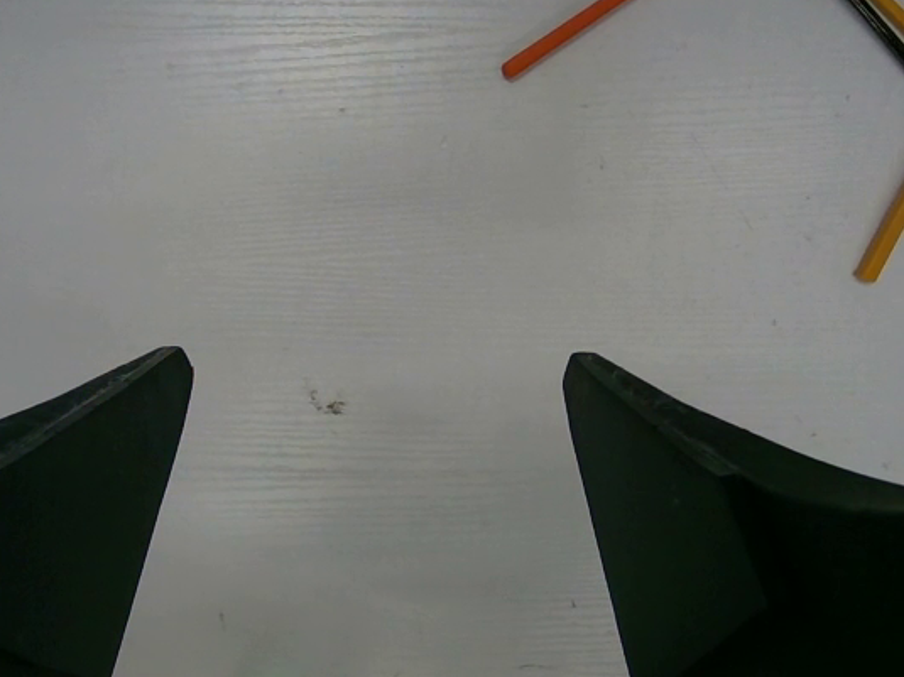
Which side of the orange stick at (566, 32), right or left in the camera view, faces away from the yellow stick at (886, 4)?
left
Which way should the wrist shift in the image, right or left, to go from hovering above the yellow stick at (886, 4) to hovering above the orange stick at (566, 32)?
left
